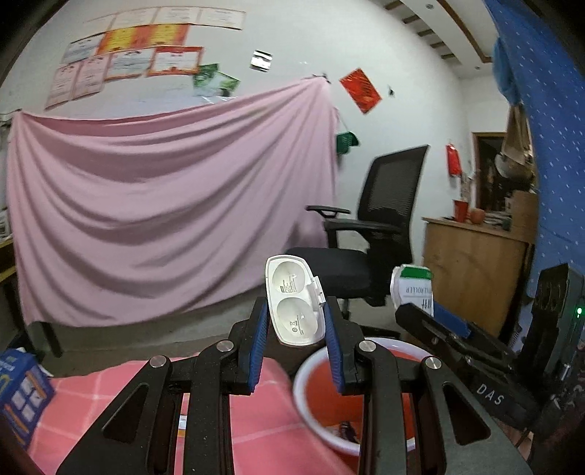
Q: Estimate, in the real 3D scene, the distance from point x=161, y=136 to point x=163, y=171. Report lengths in cm. Use a full sentence.
A: distance from point x=161, y=136 to point x=163, y=171 is roughly 16.1cm
Q: Which is farther away in this picture, point x=471, y=137 or point x=356, y=129? Use a full sentence.
A: Checking point x=471, y=137 against point x=356, y=129, the farther from the camera turns out to be point x=471, y=137.
Q: Tell me how far into the scene point x=485, y=253 sits, measured from the camera. Report lengths in cm. Use a full sentence.
A: Relative to the camera, point x=485, y=253 sits at a depth of 52.0cm.
Q: Kindly provide the distance between point x=363, y=161 and point x=295, y=142. Report lengths in cm. Use a full sentence.
A: The Euclidean distance from point x=363, y=161 to point x=295, y=142 measures 56.2cm.
Q: how far away is point x=163, y=171 from the camera in this shot
Report lengths in cm. Use a full sentence.
A: Seen from the camera, point x=163, y=171 lies at a depth of 83.7cm.
Q: Find the depth of point x=363, y=161. Report lengths in cm. Use a full sentence.
A: From where the picture was taken, point x=363, y=161 is about 140.8cm away.
